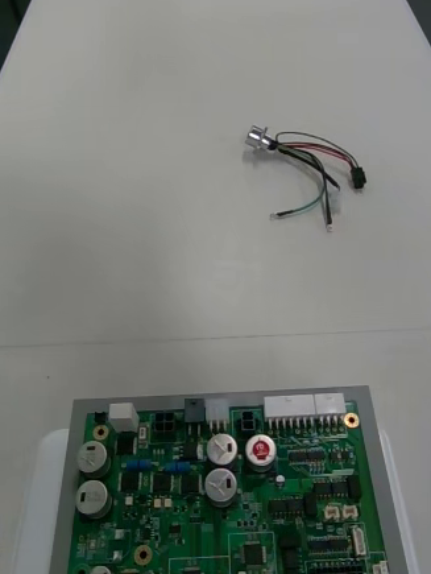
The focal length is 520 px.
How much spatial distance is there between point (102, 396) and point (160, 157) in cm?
35.0

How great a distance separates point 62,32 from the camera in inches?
36.80

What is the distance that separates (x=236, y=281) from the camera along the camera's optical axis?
1.889 feet

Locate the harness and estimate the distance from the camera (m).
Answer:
(303,156), 0.684 m

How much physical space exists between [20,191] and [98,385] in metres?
0.32

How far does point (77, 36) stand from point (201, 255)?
1.897 ft

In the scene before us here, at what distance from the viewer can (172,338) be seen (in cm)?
53.8

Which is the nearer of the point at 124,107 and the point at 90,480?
the point at 90,480

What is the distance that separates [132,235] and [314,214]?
0.22 m

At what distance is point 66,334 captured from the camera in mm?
549

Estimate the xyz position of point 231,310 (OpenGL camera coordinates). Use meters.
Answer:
(0.017, -0.025, -0.554)

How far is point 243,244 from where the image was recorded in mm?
607

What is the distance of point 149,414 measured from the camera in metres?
0.33

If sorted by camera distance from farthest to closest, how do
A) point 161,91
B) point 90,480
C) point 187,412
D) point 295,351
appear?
point 161,91
point 295,351
point 187,412
point 90,480

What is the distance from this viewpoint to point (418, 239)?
0.60 metres

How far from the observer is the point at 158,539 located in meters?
0.30

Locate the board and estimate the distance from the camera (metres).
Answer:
(227, 550), 0.291 metres

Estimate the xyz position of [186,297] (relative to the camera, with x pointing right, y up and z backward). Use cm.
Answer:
(-3.1, -1.1, -56.7)

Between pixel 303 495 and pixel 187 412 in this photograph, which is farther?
pixel 187 412
